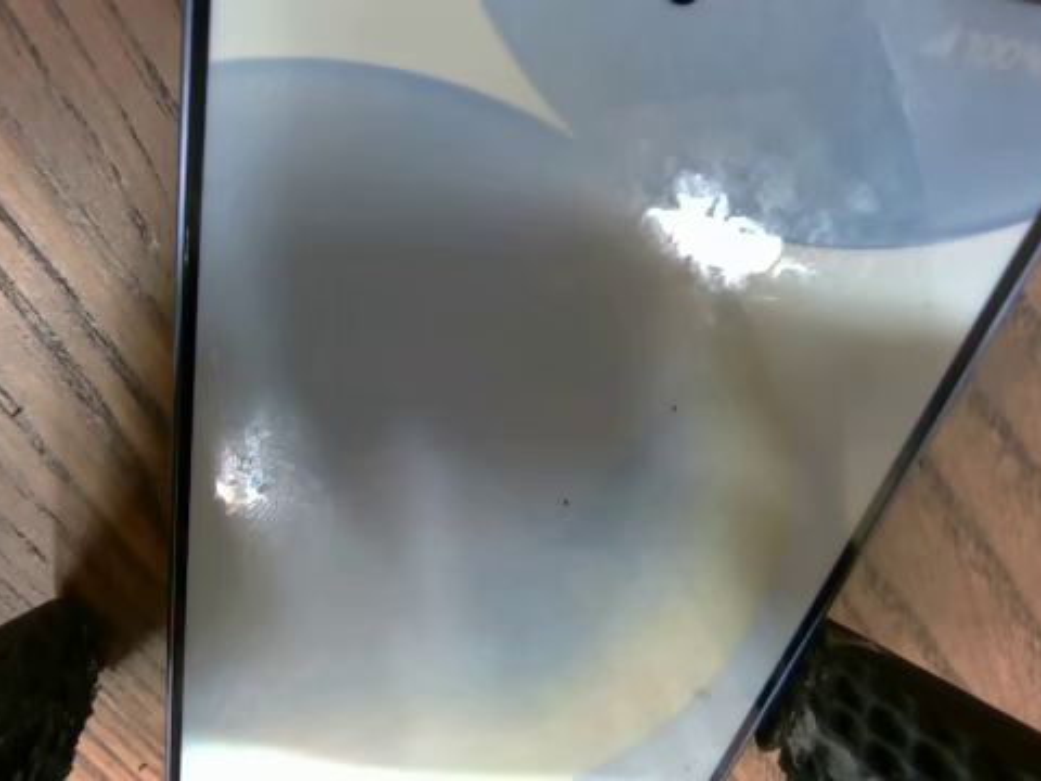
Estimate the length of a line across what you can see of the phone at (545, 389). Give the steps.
Actual span ≈ 8.8 cm
Edges: (176, 389), (957, 389)
Apparent span = 957 - 176 = 781 px
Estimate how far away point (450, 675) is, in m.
0.10
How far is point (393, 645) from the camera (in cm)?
9.5
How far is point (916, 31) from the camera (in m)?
0.06
